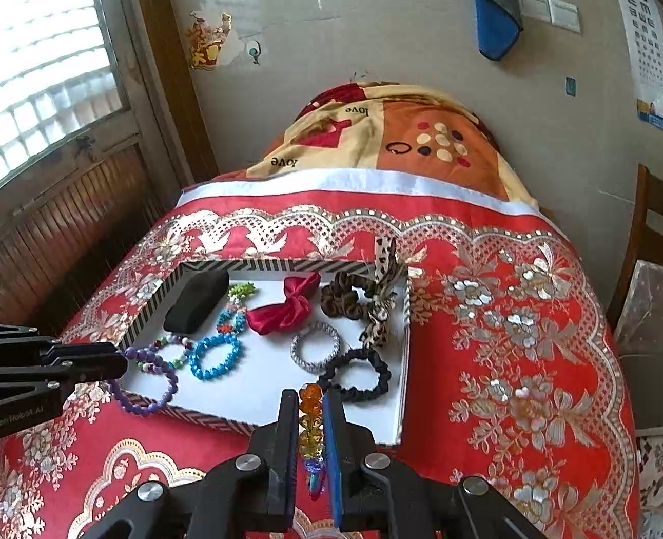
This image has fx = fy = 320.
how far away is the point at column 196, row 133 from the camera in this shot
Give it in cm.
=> roughly 84.9 centimeters
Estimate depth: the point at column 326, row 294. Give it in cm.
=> roughly 37.6 centimeters
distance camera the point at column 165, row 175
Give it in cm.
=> roughly 79.5 centimeters
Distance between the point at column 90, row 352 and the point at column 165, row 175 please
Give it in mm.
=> roughly 781 millimeters
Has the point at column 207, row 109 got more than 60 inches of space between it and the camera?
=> no
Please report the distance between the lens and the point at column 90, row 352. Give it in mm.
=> roughly 159 millimeters
